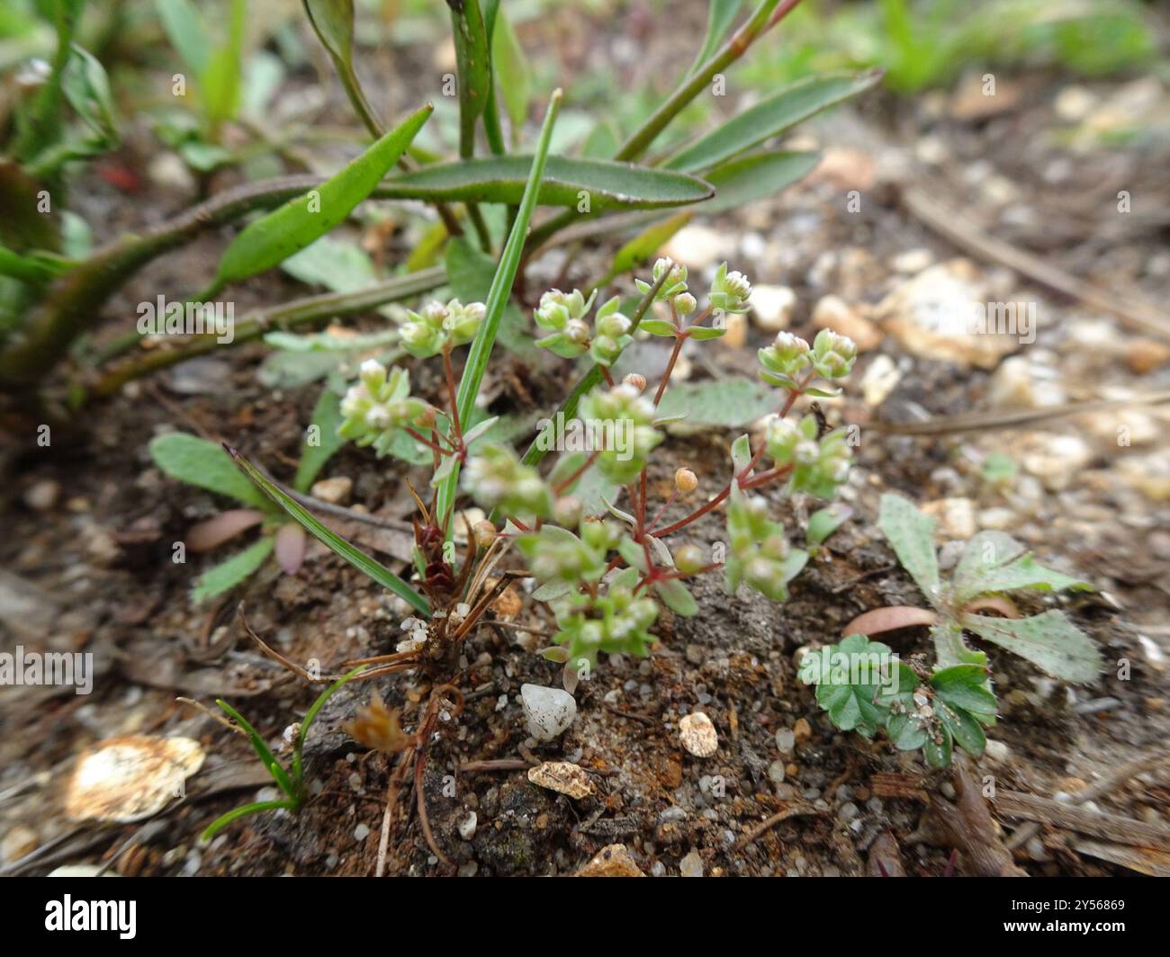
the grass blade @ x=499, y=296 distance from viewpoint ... 0.086m
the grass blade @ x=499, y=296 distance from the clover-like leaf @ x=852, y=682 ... 0.043m
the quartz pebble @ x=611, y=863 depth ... 0.082m
